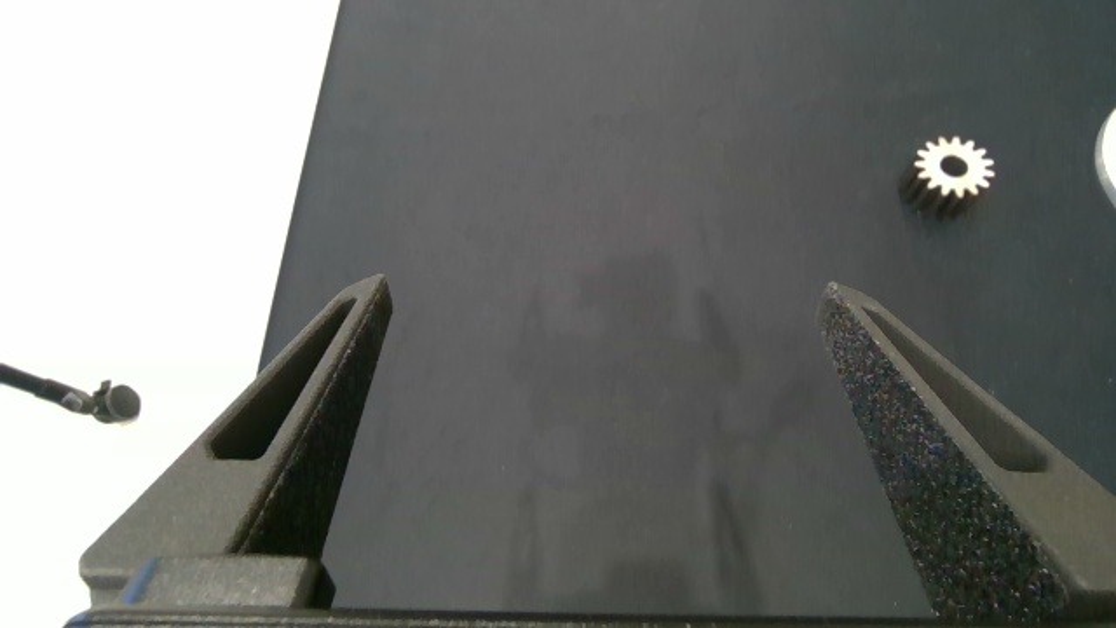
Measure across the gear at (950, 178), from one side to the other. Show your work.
Physical size ~ 3.7 cm
Opposite edges: (919, 160), (977, 195)
Apparent size = sqrt((977 - 919)**2 + (195 - 160)**2) = 68 px
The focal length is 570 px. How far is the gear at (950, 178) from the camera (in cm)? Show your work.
Distance = focal length * physical size / apparent size = 570 * 3.7 / 68 = 31.0 cm
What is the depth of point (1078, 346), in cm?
31.1
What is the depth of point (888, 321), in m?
0.108
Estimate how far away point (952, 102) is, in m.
0.379
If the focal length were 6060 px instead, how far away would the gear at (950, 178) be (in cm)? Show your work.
Distance = focal length * physical size / apparent size = 6060 * 3.7 / 68 = 329.7 cm
